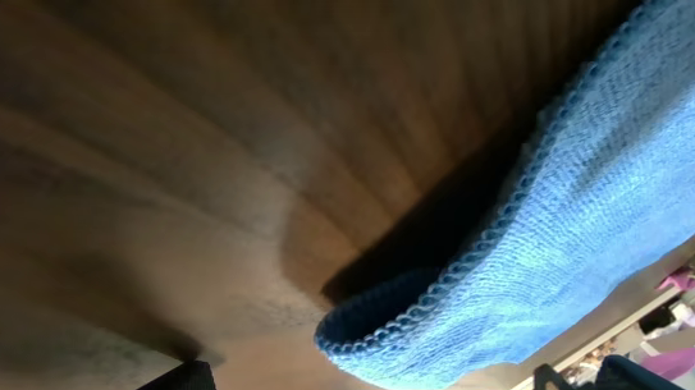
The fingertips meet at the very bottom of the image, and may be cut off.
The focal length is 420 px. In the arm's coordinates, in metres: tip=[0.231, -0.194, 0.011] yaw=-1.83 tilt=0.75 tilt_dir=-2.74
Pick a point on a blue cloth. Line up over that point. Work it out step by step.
Blue cloth: pixel (667, 142)
Going straight down, the gripper lands at: (376, 347)
Gap right in the picture ~ 0.105 m
Gap up in the picture ~ 0.007 m
Picture right, in the arm's axes = (cos(yaw), sin(yaw)) = (cos(-1.83), sin(-1.83)) = (-0.256, -0.967)
Picture up, in the arm's axes = (-sin(yaw), cos(yaw)) = (0.967, -0.256)
Move = gap right * picture right + gap up * picture up = 0.105 * (-0.256, -0.967) + 0.007 * (0.967, -0.256) = (-0.020, -0.103) m
Goal = tip + move = (0.231, -0.194) + (-0.020, -0.103) = (0.211, -0.297) m
Length of the move = sqrt((-0.020)**2 + (-0.103)**2) = 0.105 m
Lined up to begin with (within 0.02 m)? 0.105 >= 0.02, so no
